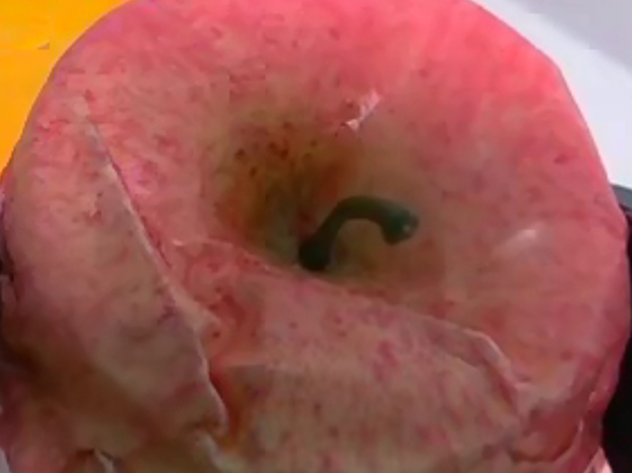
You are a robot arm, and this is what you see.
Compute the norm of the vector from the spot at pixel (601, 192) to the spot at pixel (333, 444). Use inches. About 1.4 inches apart.
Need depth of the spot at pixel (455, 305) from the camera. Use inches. Depth: 3.2 inches.
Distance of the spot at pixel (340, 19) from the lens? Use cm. It's roughly 9.2 centimetres from the lens.
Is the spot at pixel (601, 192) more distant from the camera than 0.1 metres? Nope.
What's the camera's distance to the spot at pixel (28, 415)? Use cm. Around 8.0 centimetres.
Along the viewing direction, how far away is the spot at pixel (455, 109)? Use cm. Roughly 9.0 centimetres.
